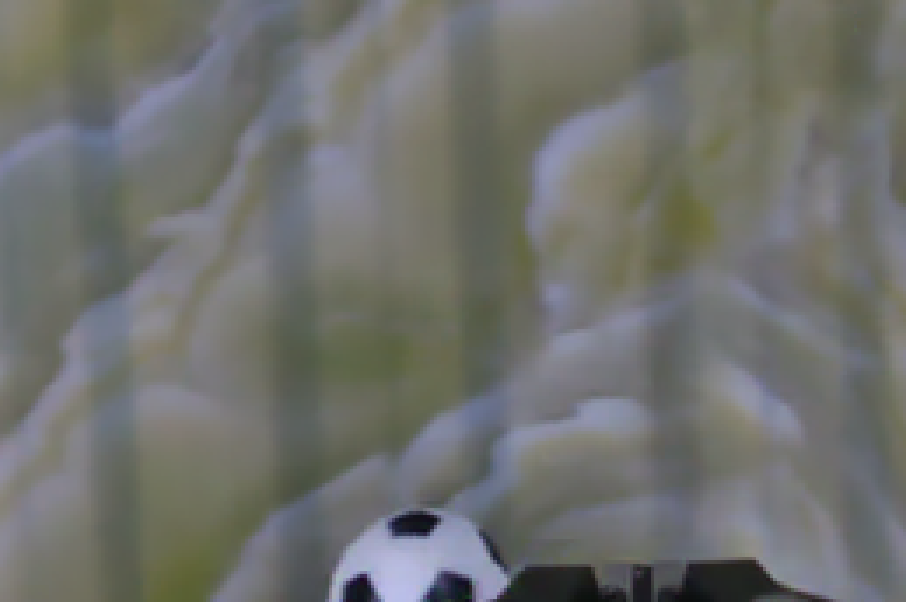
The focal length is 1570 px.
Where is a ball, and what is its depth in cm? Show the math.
Position in the image: (421, 568)
Edge pixels: (330, 597), (492, 543)
Apparent size = √((492 - 330)² + (597 - 543)²) = 171 px
Physical size ≈ 3.4 cm
Depth = focal length · physical size / apparent size = 1570 · 3.4 / 171 = 31.2 cm
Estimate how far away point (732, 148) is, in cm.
32.5
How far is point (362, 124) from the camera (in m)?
0.329
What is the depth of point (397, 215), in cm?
33.0
